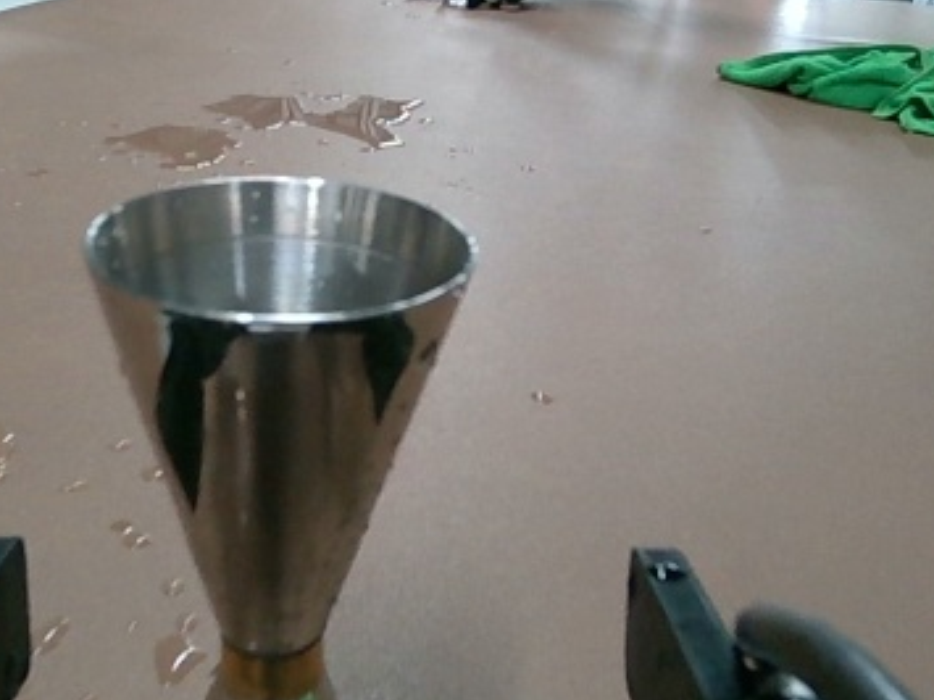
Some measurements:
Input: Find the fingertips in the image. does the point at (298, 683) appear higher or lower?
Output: Lower.
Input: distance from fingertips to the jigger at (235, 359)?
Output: About 7.5 cm.
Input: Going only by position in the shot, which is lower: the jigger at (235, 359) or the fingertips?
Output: The fingertips.
